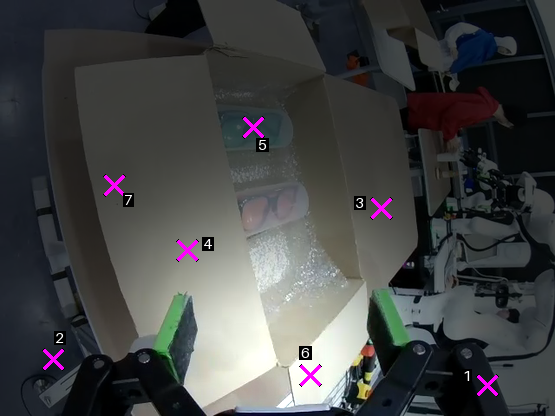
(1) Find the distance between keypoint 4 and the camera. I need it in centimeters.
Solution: Approximately 26.9 cm
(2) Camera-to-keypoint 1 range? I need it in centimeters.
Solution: Approximately 7.1 cm
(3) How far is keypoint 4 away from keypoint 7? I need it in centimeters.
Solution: Approximately 8.5 cm
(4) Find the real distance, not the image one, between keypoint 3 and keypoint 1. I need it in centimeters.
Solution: Approximately 84.3 cm
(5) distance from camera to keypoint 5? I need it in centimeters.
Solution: Approximately 45.5 cm
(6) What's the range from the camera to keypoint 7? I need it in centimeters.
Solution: Approximately 23.2 cm
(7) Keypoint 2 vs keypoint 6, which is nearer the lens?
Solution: Keypoint 6
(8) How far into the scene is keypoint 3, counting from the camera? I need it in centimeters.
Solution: Approximately 87.7 cm
